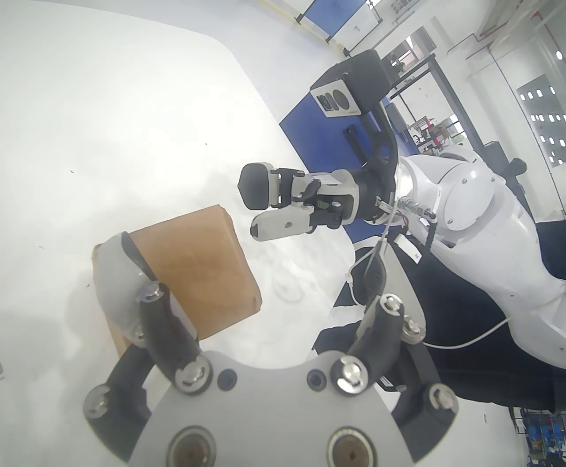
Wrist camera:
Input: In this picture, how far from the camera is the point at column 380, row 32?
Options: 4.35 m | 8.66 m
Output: 4.35 m
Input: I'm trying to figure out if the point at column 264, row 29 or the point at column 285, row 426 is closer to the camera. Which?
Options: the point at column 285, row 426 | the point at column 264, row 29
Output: the point at column 285, row 426
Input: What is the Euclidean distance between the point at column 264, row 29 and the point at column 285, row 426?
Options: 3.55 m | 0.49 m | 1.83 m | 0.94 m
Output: 3.55 m
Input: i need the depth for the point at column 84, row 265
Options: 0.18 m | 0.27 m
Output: 0.18 m
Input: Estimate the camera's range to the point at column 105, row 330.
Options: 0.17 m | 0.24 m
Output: 0.17 m
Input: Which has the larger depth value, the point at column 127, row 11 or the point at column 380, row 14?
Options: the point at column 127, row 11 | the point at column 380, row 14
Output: the point at column 380, row 14
